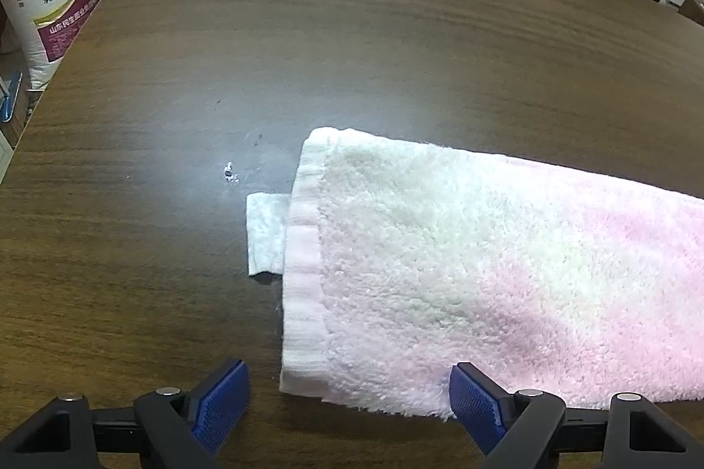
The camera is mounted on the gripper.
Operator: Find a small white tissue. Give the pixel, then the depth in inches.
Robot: (265, 240), 7.4 inches
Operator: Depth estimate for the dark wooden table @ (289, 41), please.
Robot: 9.9 inches
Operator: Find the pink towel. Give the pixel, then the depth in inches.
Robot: (531, 276), 7.7 inches
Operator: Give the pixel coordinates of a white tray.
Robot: The camera can't see the white tray from here.
